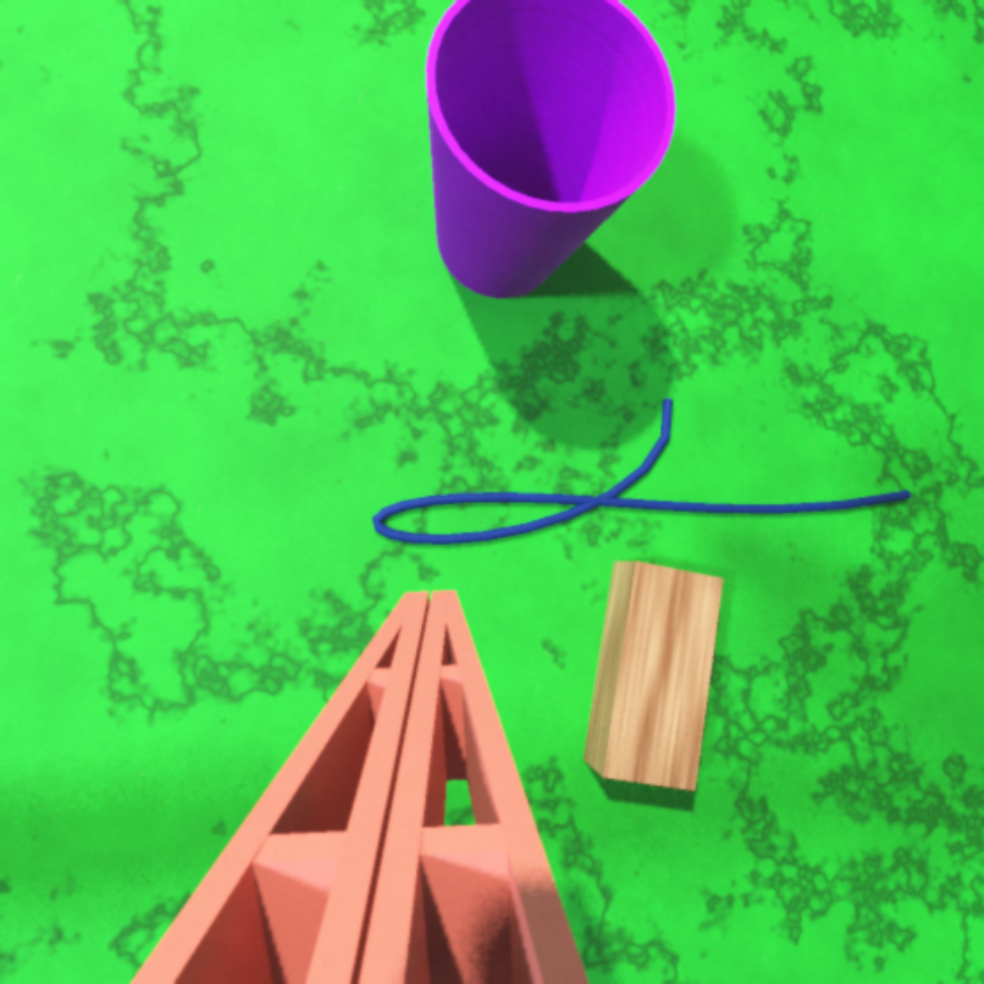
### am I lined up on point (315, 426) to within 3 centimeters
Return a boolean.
False

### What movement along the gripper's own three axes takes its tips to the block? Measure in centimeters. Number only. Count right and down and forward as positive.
(+8.4, +10.5, +15.3)

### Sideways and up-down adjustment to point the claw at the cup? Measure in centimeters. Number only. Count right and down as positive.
(+3.6, -12.4)

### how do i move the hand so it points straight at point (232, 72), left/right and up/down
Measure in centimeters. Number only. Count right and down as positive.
(-10.8, -15.6)

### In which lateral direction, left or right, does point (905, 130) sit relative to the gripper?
right

